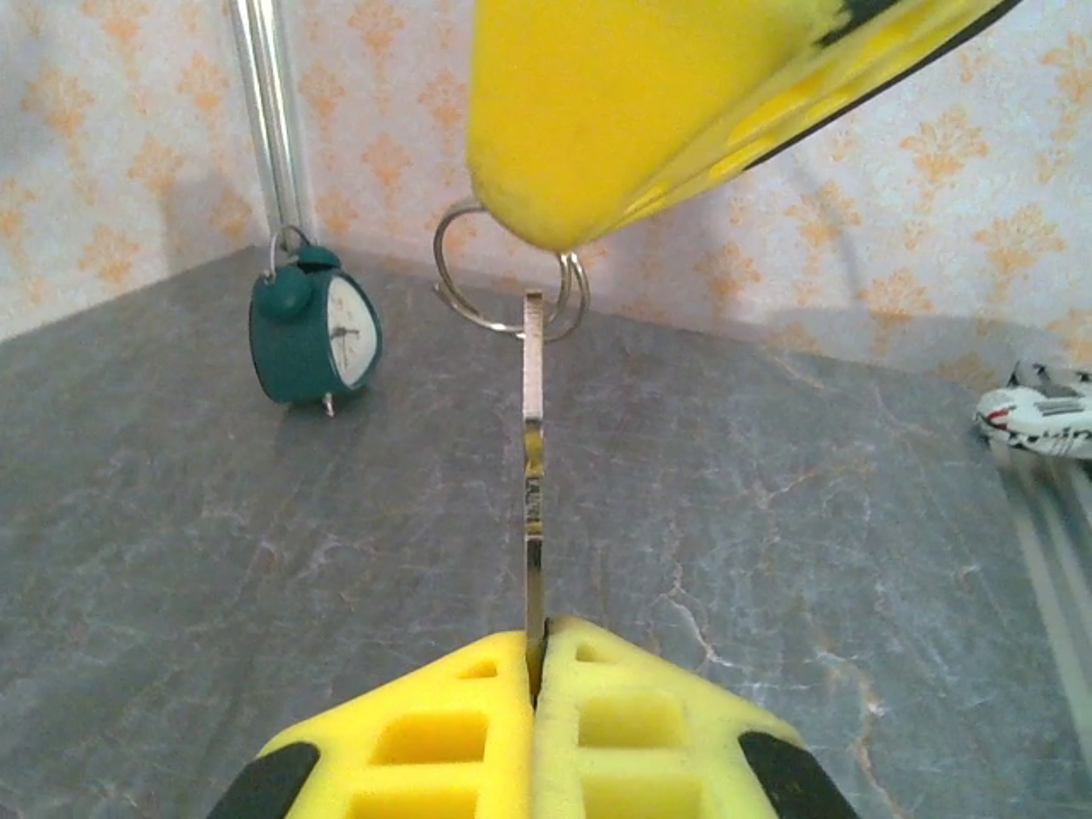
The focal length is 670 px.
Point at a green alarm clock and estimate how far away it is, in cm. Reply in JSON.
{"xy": [316, 336], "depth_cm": 40.7}
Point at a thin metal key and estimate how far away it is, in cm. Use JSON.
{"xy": [540, 656], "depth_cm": 8.0}
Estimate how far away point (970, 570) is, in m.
0.339
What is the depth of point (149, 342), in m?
0.523
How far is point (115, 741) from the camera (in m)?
0.246
